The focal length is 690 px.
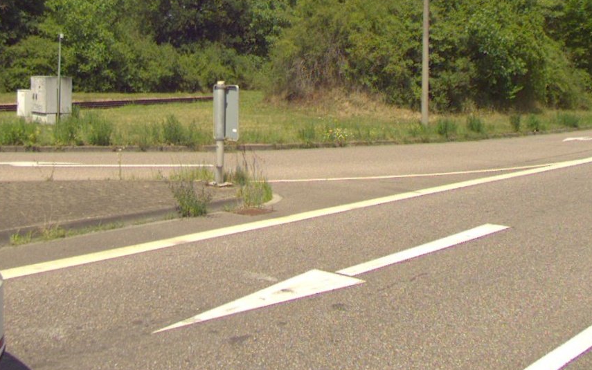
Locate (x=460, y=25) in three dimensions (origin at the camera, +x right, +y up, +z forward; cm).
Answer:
(668, 631, 2926)

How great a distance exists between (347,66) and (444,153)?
12.3m

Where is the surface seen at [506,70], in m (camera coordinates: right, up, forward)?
(8.37, 4.56, 29.48)

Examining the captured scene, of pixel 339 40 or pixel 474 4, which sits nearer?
pixel 339 40

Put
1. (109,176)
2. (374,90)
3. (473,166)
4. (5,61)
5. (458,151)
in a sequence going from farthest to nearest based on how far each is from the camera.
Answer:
(5,61) > (374,90) > (458,151) > (473,166) > (109,176)

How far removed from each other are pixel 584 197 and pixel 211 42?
155ft

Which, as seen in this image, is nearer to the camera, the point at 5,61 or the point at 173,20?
the point at 5,61

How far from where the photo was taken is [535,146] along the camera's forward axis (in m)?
18.5

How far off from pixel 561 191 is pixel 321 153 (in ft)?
20.6

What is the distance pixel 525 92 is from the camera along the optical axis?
33.0 m

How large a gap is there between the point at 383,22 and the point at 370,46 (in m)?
1.23

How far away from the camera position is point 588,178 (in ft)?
40.6

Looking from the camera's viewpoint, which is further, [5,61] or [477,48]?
[5,61]

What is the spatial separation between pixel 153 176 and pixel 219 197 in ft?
6.45

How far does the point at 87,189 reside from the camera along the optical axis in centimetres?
880

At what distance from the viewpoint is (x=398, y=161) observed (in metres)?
14.5

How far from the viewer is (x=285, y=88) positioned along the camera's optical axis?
30.6 m

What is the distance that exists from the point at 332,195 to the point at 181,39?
47023 mm

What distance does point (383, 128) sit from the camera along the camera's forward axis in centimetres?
2104

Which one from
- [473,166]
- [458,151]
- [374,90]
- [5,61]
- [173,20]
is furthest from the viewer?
[173,20]

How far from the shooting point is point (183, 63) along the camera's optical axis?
154 feet

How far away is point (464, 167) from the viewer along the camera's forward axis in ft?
44.6

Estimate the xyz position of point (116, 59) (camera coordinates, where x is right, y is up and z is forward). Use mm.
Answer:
(-11480, 7660, 42821)
